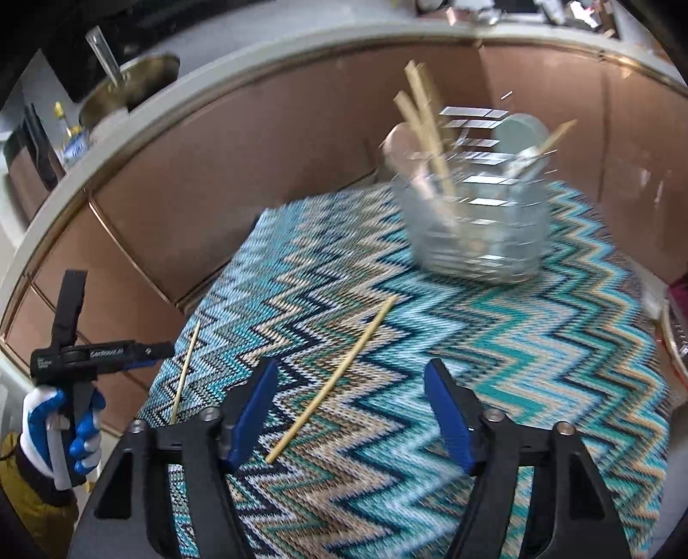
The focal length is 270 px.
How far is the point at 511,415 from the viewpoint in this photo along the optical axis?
160 millimetres

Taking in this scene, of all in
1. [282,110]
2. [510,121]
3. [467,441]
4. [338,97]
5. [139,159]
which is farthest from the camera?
[338,97]

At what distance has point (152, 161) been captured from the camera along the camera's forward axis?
32.3 centimetres

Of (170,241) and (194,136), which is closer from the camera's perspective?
(194,136)

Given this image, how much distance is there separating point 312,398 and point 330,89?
0.551m

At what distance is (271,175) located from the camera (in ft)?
1.545

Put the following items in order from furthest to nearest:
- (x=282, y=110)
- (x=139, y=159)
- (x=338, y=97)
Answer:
(x=338, y=97) → (x=282, y=110) → (x=139, y=159)

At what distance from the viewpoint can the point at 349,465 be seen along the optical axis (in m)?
0.176

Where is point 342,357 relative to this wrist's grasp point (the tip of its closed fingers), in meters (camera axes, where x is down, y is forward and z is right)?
(0.025, 0.121, -0.008)

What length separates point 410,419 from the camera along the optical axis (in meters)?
0.189

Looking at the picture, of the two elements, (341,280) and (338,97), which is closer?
(341,280)

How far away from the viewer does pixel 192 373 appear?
294 mm

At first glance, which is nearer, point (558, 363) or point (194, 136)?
point (558, 363)

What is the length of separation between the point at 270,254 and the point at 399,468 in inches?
13.31

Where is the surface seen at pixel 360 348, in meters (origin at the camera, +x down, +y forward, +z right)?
(0.052, 0.248, 0.010)

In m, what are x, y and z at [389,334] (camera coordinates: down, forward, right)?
(0.040, 0.251, 0.038)

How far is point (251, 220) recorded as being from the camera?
496 millimetres

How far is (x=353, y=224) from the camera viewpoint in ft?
1.246

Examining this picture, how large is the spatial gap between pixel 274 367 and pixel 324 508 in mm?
145

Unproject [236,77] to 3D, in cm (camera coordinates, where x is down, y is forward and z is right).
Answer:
(-38.5, 32.3, -20.2)

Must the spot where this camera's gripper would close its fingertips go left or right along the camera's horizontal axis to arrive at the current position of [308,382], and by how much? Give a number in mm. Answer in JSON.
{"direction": "left", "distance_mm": 40}

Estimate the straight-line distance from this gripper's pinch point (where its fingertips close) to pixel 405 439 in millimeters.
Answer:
100

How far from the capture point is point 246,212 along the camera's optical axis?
482 millimetres

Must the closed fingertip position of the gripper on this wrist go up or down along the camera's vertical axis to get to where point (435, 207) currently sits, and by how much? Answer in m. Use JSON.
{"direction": "up", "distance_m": 0.110}

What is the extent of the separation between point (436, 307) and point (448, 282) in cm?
3.5

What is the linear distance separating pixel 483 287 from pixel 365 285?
0.432ft

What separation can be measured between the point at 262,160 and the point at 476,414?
1.696ft
